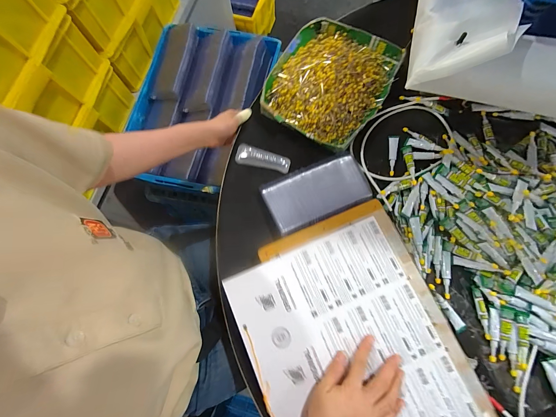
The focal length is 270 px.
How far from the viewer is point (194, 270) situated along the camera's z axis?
0.565 metres

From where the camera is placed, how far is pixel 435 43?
1.275ft

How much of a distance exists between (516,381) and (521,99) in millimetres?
443

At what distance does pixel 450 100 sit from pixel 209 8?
4.383 ft

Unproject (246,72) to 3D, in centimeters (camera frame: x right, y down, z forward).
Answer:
(-10.1, -43.1, 84.5)

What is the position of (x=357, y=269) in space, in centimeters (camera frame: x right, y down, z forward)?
(13.3, 10.2, 44.7)

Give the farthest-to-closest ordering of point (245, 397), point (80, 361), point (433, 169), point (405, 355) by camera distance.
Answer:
point (245, 397), point (433, 169), point (405, 355), point (80, 361)

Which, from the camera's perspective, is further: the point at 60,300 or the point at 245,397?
the point at 245,397

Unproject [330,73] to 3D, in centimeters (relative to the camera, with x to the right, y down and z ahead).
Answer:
(10.2, -26.3, 52.2)

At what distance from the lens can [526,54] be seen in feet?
1.183

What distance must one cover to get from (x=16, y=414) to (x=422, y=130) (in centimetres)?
66.0

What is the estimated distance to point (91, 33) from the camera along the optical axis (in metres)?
0.642

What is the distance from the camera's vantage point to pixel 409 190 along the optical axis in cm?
50.6

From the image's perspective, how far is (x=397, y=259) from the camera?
44.8 cm

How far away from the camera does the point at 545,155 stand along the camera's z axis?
1.715 feet

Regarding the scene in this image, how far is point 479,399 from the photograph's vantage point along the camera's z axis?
399 mm

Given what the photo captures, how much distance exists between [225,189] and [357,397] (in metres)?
0.446

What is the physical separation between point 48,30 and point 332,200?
66.8 centimetres

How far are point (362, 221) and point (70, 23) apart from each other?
2.371 ft

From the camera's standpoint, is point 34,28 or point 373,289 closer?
point 373,289

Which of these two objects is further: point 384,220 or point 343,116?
point 343,116

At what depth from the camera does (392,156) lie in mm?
536

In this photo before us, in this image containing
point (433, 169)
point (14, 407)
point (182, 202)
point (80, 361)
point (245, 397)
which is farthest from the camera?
point (245, 397)
